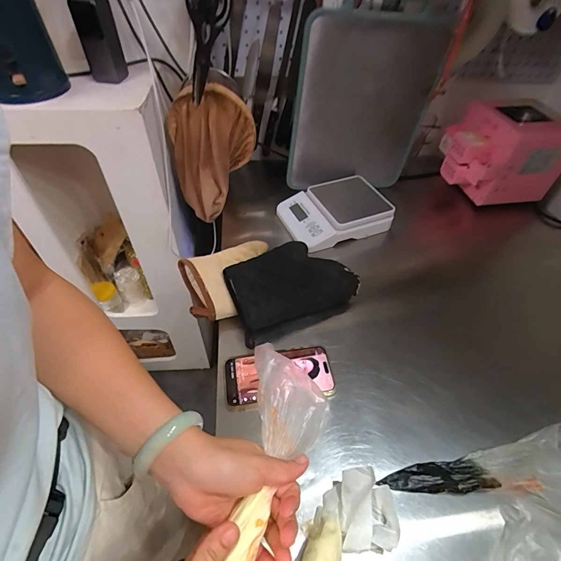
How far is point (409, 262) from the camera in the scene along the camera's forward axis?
1.007m

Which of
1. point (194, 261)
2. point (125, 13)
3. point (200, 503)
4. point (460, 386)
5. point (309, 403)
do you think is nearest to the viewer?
point (200, 503)

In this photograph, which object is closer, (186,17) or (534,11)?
(534,11)

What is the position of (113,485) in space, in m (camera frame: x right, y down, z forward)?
(-0.166, 0.204, 0.337)

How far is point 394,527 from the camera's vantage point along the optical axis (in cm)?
37.8

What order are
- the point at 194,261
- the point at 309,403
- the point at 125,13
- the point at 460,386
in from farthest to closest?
1. the point at 460,386
2. the point at 125,13
3. the point at 194,261
4. the point at 309,403

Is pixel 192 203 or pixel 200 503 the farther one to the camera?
pixel 192 203

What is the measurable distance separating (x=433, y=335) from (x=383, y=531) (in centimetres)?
74.9

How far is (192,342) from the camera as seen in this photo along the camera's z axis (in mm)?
1096

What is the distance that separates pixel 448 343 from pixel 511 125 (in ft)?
1.952

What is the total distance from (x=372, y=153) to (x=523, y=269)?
449 mm

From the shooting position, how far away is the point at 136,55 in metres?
0.785

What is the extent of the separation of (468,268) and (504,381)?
12.89 inches

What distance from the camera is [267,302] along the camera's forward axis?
0.548m

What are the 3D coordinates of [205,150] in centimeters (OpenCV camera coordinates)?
(-16.5, -28.7, 74.8)

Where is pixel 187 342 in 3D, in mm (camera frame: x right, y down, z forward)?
(-303, 201, 1099)

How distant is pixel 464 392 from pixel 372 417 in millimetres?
671

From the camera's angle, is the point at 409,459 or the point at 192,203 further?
the point at 192,203

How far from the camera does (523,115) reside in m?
0.692

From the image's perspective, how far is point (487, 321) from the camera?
0.918 metres

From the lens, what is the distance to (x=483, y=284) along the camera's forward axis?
89.3cm

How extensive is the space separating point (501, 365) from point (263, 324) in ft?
2.486

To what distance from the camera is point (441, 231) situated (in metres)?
0.887
